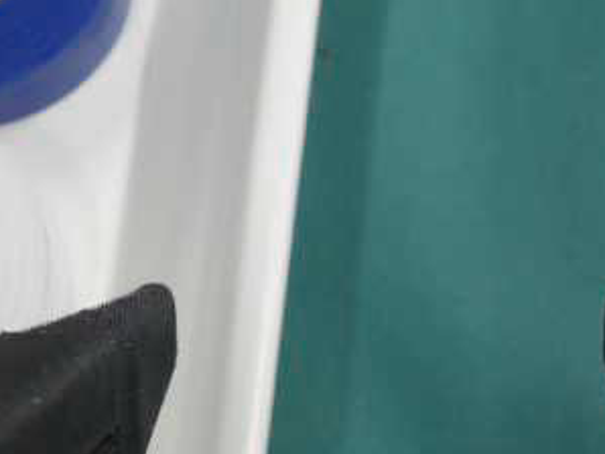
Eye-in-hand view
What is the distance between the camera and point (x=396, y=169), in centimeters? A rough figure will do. Roughly 29 cm.
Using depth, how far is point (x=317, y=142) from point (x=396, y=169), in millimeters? Roughly 19 mm.
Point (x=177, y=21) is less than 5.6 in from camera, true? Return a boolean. False
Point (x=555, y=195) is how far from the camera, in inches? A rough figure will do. Roughly 11 in.
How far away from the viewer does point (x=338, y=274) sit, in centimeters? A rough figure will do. Roughly 28 cm.
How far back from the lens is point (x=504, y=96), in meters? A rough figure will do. Roughly 0.30 m.
